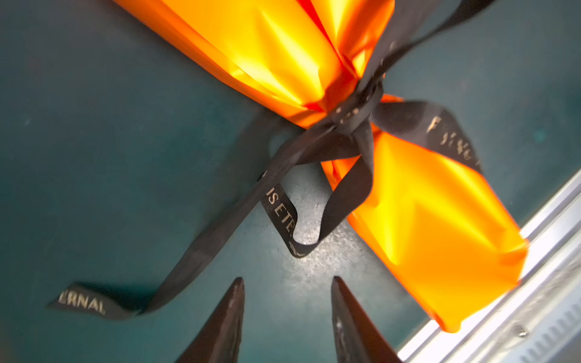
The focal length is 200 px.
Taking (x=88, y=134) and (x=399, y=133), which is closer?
(x=399, y=133)

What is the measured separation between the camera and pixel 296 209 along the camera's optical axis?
0.639 ft

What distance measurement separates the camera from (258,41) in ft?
0.401

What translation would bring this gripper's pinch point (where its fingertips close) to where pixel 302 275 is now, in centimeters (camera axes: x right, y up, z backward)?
(1.6, -4.0, -10.6)

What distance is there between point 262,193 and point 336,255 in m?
0.093

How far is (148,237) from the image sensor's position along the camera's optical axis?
18.7 centimetres

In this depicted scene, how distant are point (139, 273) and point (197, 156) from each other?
0.115m

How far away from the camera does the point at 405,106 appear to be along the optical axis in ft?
0.416

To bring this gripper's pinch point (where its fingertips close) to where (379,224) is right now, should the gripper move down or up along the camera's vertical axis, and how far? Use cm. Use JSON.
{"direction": "up", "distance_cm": 2.1}

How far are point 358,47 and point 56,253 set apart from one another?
0.960 feet

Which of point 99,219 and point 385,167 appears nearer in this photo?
point 385,167

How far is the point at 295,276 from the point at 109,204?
0.595 feet

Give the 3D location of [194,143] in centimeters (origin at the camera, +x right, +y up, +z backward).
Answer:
(-8.4, 2.8, -18.4)

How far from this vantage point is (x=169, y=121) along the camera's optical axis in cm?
18.1

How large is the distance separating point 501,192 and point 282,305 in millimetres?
246

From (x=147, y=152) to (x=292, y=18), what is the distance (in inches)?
6.15

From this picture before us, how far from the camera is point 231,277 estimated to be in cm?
19.5

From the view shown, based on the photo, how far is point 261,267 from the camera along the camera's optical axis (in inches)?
7.75

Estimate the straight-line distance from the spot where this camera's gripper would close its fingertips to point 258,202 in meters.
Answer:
0.104

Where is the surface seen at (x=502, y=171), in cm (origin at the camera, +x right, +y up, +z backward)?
(21.8, 0.4, -20.6)

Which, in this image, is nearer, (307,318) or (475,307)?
(475,307)

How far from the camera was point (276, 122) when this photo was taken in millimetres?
187

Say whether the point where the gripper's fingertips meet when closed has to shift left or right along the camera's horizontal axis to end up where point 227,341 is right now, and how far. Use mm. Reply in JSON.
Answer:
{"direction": "left", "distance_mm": 20}

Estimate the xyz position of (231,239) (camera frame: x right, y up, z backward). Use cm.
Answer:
(-5.3, -5.5, -19.2)

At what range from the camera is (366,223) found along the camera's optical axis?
0.136 meters
